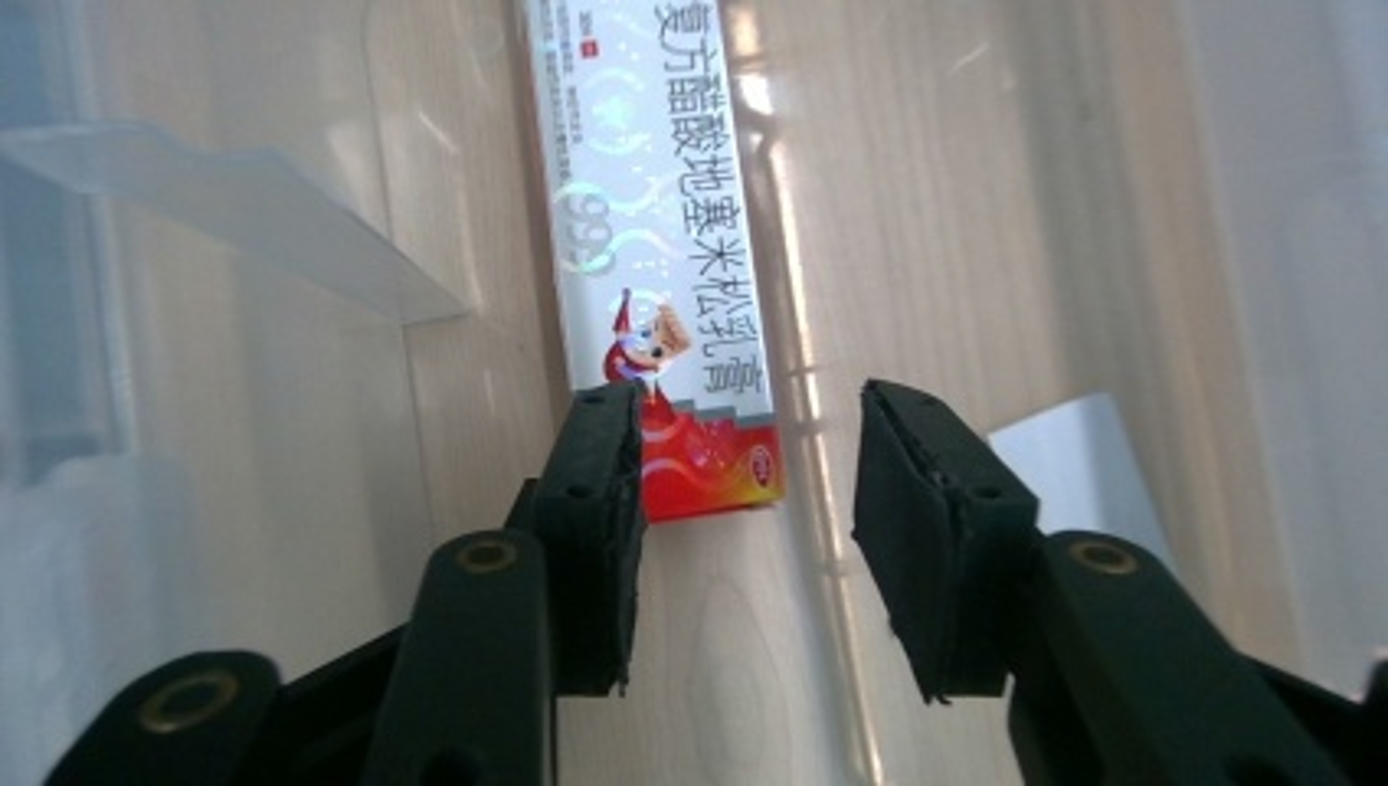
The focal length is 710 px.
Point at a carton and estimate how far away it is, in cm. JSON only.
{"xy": [662, 247], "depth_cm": 14.0}
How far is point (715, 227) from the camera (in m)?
0.140
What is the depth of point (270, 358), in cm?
15.9
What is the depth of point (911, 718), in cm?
16.7
